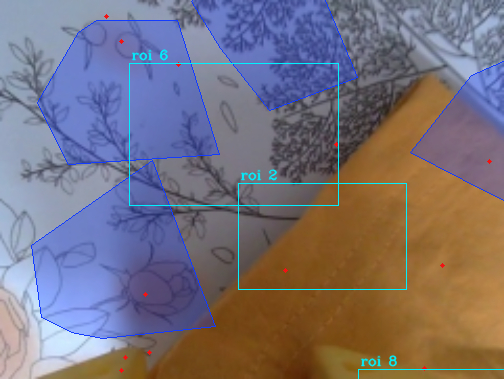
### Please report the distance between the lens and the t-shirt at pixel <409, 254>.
11.2 centimetres

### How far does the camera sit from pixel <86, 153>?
11.1 centimetres

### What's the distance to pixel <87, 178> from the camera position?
11.1 centimetres

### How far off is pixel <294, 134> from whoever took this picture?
12.2 centimetres

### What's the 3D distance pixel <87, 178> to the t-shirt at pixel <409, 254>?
8.9 centimetres

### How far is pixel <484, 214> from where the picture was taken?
11.8 centimetres

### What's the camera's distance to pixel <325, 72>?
12.3 centimetres

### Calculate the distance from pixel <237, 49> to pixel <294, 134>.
2.9 centimetres

